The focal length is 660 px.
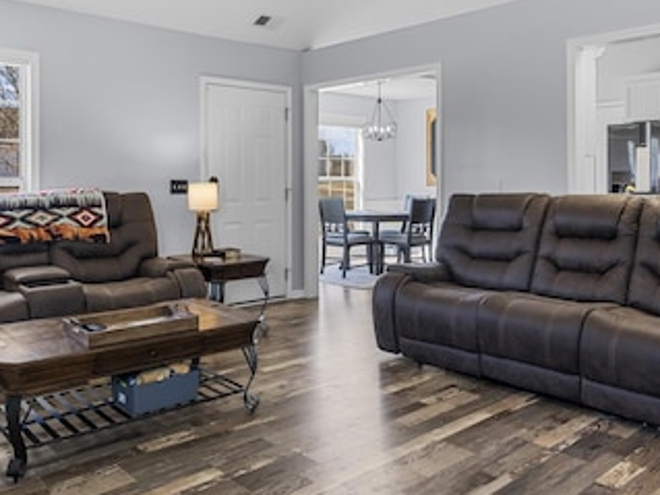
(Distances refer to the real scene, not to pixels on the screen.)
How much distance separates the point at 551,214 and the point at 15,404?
312 centimetres

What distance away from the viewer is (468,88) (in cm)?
502

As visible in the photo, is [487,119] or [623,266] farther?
[487,119]

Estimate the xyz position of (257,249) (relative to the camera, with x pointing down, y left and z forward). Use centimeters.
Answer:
(0, 68, 628)

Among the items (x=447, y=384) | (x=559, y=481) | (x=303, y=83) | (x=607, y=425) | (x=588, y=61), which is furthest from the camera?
(x=303, y=83)

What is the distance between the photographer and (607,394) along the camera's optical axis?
326cm

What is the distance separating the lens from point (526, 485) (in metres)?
2.63

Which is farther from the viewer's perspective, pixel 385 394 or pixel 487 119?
pixel 487 119

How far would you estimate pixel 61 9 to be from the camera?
488 cm

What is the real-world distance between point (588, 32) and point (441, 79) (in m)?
1.23

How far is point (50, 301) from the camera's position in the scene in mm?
3918

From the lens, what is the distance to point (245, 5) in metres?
5.32

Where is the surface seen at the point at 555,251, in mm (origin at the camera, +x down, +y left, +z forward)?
(15, -1365, 4025)

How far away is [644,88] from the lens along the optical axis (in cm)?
669

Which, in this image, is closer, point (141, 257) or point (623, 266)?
point (623, 266)

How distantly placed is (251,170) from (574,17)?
311cm

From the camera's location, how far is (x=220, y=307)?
12.2ft

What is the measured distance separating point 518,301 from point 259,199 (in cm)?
316

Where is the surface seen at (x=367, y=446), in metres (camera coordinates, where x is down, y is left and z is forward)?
(0.86, -0.16, 3.00)

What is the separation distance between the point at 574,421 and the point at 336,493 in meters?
1.37

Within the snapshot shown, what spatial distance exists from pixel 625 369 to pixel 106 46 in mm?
4327

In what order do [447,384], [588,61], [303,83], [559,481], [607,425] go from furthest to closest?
[303,83], [588,61], [447,384], [607,425], [559,481]

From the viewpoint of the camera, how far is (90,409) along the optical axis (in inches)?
134
